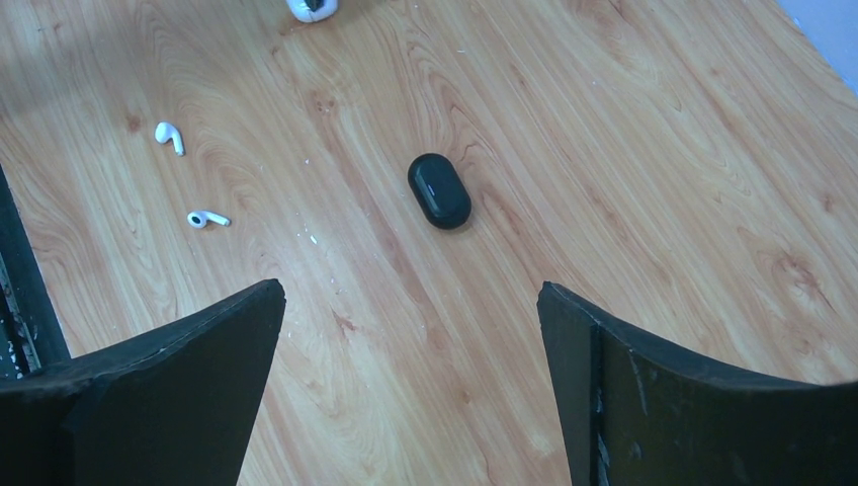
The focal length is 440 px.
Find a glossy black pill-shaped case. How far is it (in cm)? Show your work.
Position in the image: (436, 184)
Edge pixels: (422, 156), (457, 226)
Apparent size = √((457 - 422)² + (226 - 156)²) = 78 px
Physical size ≈ 6.4 cm
Depth = focal length · physical size / apparent size = 440 · 6.4 / 78 = 36.1 cm
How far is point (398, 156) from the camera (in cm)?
38.0
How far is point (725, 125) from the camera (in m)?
0.388
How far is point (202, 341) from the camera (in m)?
0.097
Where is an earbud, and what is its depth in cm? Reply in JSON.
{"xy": [197, 217], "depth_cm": 35.5}
